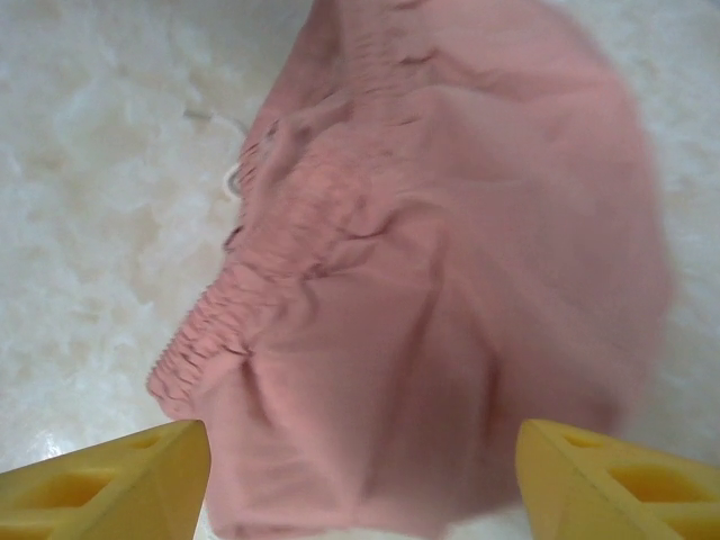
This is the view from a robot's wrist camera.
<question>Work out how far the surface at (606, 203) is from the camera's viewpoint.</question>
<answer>roughly 24.0 cm</answer>
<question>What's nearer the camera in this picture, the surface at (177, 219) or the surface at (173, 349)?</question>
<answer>the surface at (173, 349)</answer>
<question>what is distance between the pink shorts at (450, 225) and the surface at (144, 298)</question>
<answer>roughly 18.5 cm</answer>
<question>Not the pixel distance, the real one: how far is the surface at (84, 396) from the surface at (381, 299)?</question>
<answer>roughly 17.7 cm</answer>
